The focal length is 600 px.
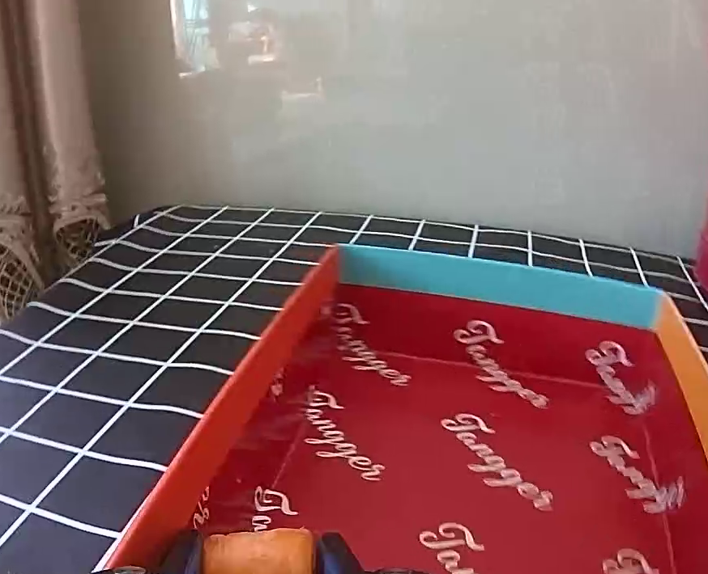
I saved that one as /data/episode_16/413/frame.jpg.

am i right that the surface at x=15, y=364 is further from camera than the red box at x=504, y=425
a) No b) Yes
b
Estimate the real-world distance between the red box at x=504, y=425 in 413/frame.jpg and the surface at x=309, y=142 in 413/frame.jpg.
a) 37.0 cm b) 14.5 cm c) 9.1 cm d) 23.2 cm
a
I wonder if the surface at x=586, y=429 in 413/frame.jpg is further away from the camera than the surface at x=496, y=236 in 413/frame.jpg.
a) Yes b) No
b
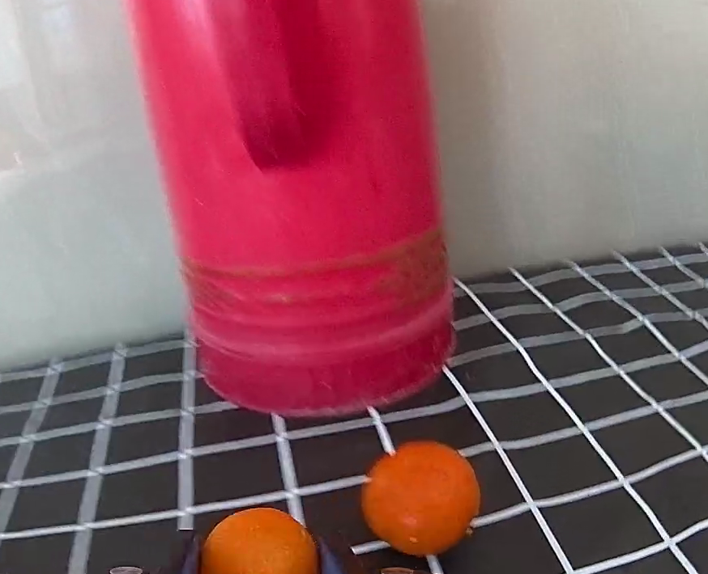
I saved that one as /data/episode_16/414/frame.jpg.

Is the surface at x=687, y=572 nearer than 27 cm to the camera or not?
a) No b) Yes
b
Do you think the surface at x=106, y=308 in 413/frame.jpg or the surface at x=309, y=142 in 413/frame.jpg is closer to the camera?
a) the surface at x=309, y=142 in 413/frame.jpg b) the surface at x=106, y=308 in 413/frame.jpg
b
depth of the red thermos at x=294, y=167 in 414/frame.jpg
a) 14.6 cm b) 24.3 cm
b
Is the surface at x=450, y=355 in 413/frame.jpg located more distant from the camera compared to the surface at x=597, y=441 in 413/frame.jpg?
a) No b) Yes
b
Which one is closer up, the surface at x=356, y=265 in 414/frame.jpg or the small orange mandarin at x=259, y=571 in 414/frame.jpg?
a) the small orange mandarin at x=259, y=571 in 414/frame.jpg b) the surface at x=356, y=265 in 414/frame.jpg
a
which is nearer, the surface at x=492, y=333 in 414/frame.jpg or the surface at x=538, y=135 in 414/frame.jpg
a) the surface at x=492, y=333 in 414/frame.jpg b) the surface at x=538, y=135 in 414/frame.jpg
a
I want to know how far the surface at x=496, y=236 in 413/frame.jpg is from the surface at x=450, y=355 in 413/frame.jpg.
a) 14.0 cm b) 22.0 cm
b
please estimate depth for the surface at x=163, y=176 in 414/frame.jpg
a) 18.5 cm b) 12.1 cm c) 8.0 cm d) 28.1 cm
d
